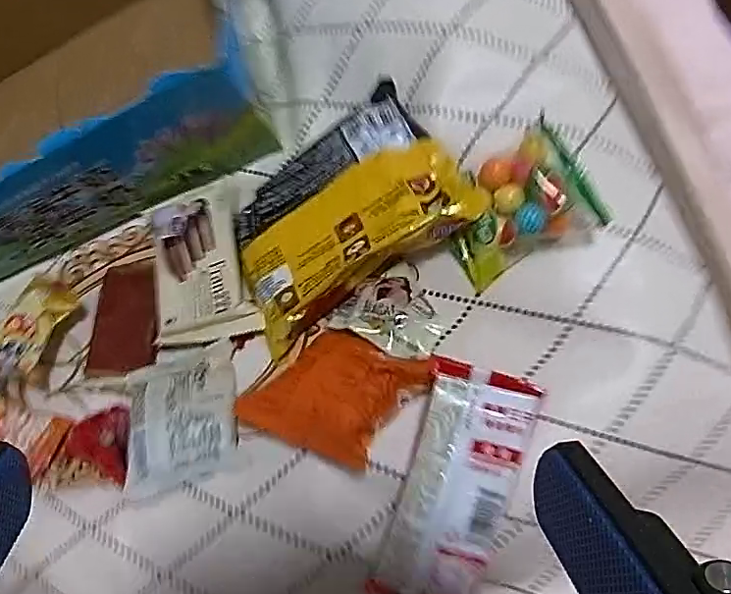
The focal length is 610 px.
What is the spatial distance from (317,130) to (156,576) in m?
0.313

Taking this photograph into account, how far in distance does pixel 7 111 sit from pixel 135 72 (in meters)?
0.167

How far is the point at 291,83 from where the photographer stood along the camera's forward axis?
42.6 centimetres

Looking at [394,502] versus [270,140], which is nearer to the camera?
[394,502]

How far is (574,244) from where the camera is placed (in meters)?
0.334

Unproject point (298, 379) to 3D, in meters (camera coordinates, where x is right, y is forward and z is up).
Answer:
(-0.035, 0.325, -0.044)

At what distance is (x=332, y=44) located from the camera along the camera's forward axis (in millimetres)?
406

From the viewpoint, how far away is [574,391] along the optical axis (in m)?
0.315

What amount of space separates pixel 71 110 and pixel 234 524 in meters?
0.403

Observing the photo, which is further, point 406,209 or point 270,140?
point 270,140

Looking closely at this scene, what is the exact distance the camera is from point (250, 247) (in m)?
0.389

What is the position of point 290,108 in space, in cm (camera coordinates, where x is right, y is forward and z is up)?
(-5.2, 42.2, 13.6)

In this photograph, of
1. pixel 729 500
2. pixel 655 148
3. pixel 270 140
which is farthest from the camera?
pixel 270 140

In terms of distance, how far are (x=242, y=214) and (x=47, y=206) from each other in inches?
5.89

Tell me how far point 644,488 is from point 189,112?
0.357m

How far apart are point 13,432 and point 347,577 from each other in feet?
0.854

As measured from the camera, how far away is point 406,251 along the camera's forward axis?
35.7cm

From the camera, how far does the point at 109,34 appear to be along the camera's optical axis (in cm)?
51.5

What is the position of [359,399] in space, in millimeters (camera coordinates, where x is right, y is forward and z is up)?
(-3, 315, -53)

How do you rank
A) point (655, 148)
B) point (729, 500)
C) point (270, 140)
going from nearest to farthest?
point (729, 500) → point (655, 148) → point (270, 140)

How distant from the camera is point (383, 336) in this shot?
1.131 ft

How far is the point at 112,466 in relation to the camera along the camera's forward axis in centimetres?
35.2

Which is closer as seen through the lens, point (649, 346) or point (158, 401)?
point (649, 346)
